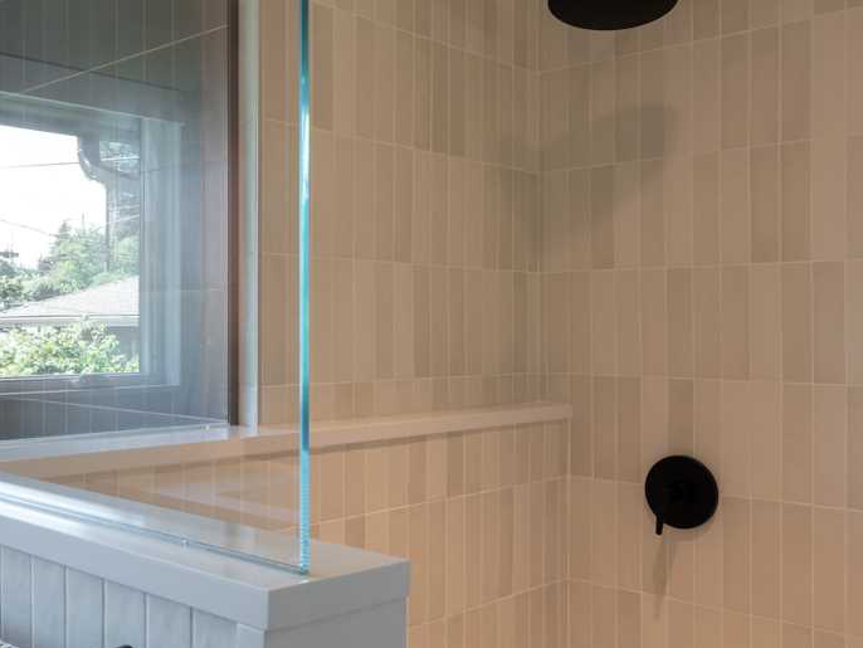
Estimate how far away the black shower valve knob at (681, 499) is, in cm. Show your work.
Endpoints: (680, 454), (680, 533)
Real size ≈ 17.5 cm
Size in pixels = 533 - 454 = 79 px
Focal length ≈ 990 px
Depth = focal length * real size / size in pixels = 990 * 17.5 / 79 = 219.3 cm
